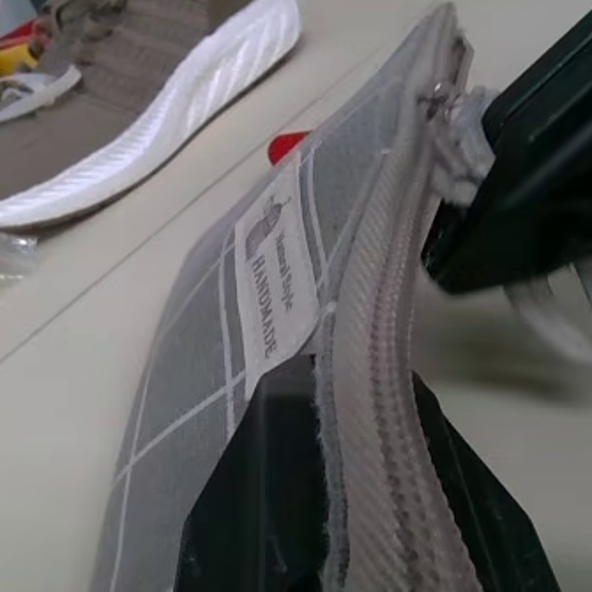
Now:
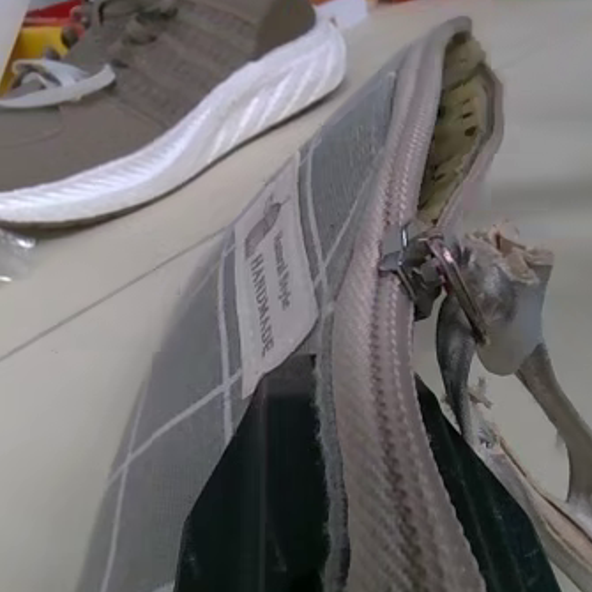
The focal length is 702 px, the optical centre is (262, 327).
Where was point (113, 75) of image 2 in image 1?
[79, 73]
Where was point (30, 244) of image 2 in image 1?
[33, 242]
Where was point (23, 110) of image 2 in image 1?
[5, 122]
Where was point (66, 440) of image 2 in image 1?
[84, 392]
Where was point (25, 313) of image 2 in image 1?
[38, 301]
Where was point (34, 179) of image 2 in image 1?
[26, 183]
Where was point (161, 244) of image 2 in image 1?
[150, 218]
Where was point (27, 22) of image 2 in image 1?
out of view
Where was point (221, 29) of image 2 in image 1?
[172, 11]
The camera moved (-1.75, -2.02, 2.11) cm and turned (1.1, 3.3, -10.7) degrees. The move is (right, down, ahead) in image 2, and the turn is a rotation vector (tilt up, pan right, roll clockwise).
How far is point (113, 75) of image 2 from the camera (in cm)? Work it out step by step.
Match in image 1: (79, 73)
Lens distortion: small
Corrected for the turn = (79, 73) rotated by (-1.1, -3.3, 10.7) degrees = (87, 51)
Shift in x = 87 - 113 = -26 px
Pixels from centre = 87 - 262 = -175 px
Depth = (focal length * move right - pixels from centre * move ahead) / shift = (702 * (-1.75) - (-175) * 2.11) / (-26) = (-1228.5 - (-369.25)) / (-26) = -859.25 / (-26) = 33.0 cm
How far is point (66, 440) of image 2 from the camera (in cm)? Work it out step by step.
Match in image 1: (84, 392)
Lens distortion: small
Corrected for the turn = (84, 392) rotated by (-1.1, -3.3, 10.7) degrees = (30, 368)
Shift in y = 368 - 440 = -72 px
Pixels from centre = 368 - 327 = 41 px
Depth = (focal length * move down - pixels from centre * move ahead) / shift = (702 * (-2.02) - 41 * 2.11) / (-72) = (-1418.04 - 86.51) / (-72) = -1504.55 / (-72) = 20.9 cm
